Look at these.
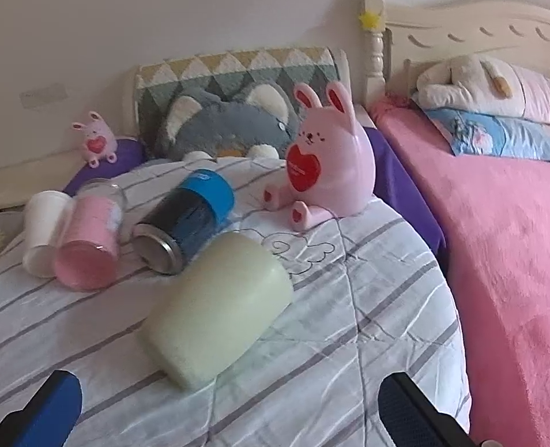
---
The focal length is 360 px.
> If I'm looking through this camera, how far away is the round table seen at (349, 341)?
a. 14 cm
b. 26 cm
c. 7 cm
b. 26 cm
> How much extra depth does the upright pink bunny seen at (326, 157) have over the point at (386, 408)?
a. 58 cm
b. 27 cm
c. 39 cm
b. 27 cm
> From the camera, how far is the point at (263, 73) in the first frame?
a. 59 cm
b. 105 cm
b. 105 cm
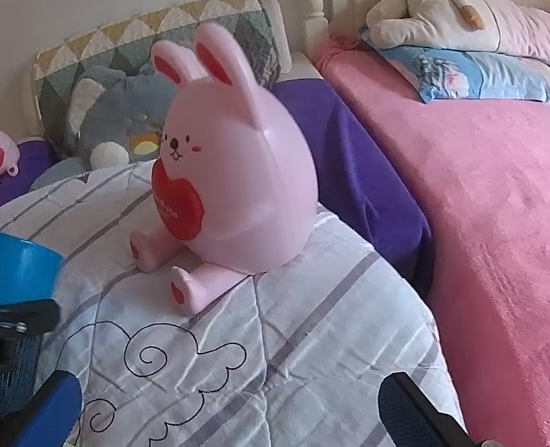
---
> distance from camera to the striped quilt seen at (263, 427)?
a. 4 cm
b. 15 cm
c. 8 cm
b. 15 cm
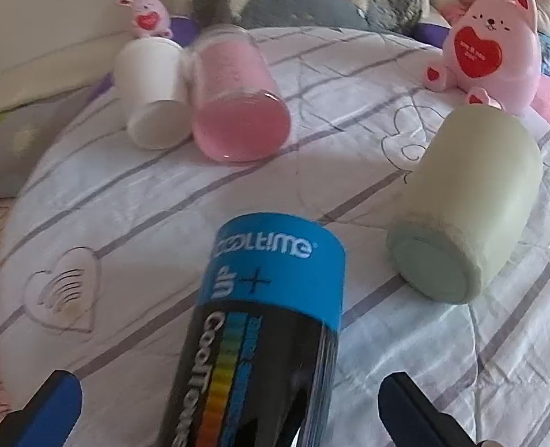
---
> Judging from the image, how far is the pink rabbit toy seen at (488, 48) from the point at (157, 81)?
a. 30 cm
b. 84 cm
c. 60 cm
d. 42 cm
a. 30 cm
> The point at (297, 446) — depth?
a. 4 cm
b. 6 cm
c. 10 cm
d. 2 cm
c. 10 cm
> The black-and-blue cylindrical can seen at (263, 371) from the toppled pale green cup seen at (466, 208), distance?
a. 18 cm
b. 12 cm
b. 12 cm
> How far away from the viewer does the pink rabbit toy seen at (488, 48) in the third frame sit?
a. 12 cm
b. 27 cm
b. 27 cm
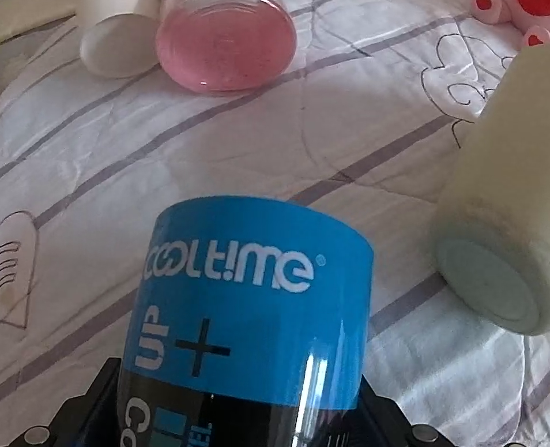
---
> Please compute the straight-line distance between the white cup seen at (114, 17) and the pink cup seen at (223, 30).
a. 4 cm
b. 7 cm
b. 7 cm
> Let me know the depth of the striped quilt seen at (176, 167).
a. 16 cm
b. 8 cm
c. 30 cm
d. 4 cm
a. 16 cm
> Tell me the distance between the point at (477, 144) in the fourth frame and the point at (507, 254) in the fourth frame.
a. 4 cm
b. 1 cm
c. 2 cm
a. 4 cm
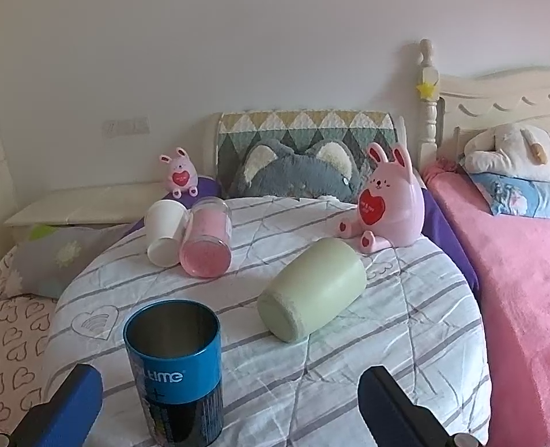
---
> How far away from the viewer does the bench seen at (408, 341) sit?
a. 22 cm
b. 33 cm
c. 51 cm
b. 33 cm
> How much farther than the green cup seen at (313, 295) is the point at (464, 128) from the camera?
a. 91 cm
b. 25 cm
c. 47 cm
a. 91 cm
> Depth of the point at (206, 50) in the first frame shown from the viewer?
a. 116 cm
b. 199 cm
a. 116 cm
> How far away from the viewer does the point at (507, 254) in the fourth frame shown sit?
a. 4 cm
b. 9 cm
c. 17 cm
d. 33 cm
b. 9 cm
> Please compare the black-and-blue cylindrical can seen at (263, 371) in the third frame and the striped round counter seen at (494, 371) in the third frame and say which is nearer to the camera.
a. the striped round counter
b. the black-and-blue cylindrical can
b. the black-and-blue cylindrical can
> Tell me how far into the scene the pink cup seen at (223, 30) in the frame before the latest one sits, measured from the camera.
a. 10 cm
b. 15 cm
b. 15 cm
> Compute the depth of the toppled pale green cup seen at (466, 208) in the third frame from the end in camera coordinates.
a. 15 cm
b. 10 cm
a. 15 cm
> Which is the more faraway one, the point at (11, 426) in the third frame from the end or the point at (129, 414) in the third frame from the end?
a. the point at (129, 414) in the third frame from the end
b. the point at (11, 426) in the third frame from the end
a. the point at (129, 414) in the third frame from the end
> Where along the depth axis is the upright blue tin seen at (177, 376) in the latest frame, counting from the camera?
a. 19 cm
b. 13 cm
a. 19 cm
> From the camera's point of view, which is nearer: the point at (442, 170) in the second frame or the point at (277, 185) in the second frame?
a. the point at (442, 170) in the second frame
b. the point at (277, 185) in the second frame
b. the point at (277, 185) in the second frame
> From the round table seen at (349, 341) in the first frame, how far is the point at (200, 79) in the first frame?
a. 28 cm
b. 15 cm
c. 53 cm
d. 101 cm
d. 101 cm
